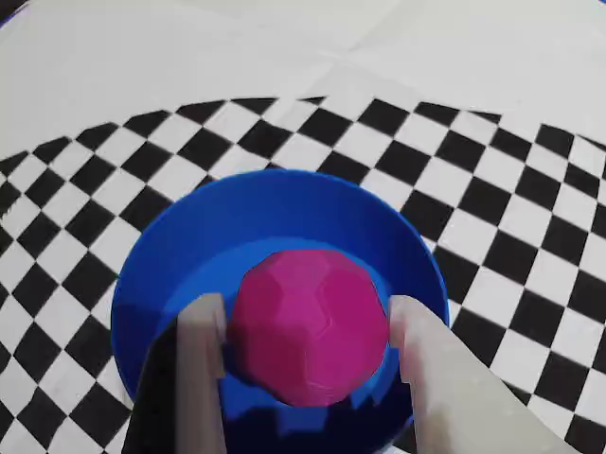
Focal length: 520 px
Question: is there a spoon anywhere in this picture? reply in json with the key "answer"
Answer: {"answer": "no"}

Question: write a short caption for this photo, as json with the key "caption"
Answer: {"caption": "a gripper holding a pink faceted ball over a round blue container on a checkered surface"}

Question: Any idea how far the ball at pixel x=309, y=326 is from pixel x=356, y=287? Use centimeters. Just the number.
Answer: 1.6

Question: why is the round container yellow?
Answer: it's not yellow, it's blue

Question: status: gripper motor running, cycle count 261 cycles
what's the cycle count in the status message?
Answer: the cycle count is 261 cycles.

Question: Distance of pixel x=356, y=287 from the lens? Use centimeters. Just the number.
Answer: 11.9

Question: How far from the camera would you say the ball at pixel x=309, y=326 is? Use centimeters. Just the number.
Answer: 10.9

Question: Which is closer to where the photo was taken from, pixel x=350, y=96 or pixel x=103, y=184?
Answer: pixel x=103, y=184

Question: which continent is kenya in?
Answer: kenya is in africa.

